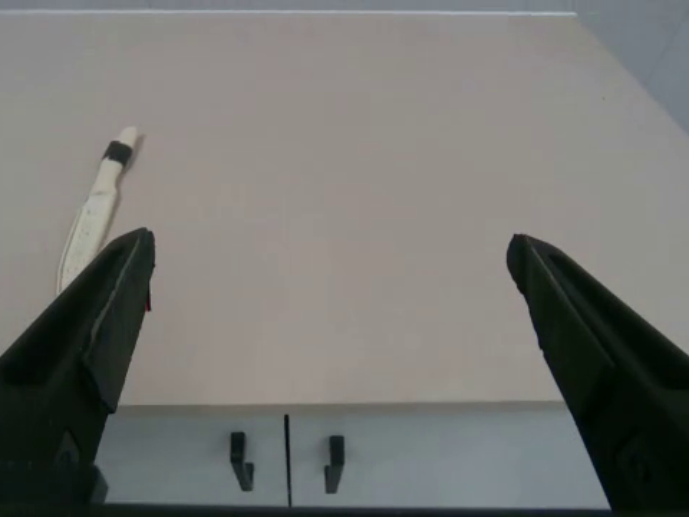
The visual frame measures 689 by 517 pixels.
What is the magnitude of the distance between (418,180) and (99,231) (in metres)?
0.287

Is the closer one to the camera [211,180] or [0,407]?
[0,407]

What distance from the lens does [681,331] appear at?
14.19 inches

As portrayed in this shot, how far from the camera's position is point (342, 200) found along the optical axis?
42.3 centimetres

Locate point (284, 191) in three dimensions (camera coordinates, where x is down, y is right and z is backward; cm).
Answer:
(-6.1, -5.5, -42.5)

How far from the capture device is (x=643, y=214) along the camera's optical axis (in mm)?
436

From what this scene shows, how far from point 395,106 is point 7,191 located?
39.6 centimetres

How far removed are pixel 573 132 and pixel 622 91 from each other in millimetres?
120

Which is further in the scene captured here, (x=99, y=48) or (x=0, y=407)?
(x=99, y=48)

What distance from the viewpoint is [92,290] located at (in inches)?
3.63

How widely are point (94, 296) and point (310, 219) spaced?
0.318m

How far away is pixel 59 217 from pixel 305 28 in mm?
418

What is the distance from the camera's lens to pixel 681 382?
85 mm

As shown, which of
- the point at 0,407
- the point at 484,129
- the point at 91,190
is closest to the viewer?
the point at 0,407

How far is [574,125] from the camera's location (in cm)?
51.7

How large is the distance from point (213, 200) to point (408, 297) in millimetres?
191

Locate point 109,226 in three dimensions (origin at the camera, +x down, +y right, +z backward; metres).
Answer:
(-0.028, -0.200, -0.383)

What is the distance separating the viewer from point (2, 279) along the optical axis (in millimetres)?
341

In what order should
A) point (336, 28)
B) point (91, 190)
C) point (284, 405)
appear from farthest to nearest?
point (336, 28) > point (91, 190) > point (284, 405)

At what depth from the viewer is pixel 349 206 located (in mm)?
418

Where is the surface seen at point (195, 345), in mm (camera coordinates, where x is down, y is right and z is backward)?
(61, -104, -321)

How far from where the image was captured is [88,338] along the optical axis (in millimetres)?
84

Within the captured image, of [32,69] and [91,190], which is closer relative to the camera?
[91,190]
